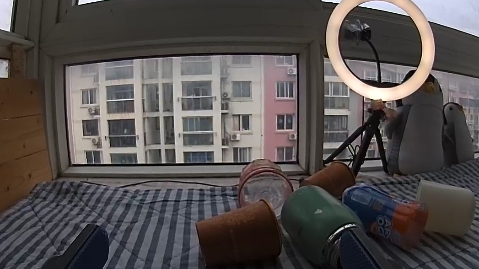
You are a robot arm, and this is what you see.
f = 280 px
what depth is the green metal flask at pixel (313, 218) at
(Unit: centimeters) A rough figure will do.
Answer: Somewhere near 29 centimeters.
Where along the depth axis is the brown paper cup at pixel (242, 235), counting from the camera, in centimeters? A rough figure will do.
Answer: Looks like 29 centimeters.
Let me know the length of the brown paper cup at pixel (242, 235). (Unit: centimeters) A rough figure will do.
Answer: 9 centimeters or so.
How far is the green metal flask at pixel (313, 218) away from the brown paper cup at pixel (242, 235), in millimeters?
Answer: That's roughly 81 millimeters.
